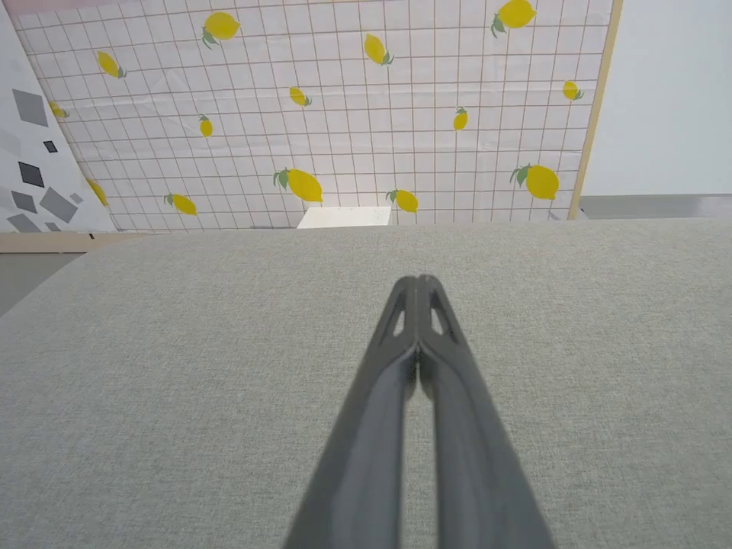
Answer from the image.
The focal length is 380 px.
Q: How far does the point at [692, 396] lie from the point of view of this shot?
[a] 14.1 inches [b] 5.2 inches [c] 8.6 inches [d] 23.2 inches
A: [c]
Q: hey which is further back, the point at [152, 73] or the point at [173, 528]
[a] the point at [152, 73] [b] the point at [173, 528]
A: [a]
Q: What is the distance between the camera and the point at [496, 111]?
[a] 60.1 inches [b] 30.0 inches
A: [b]
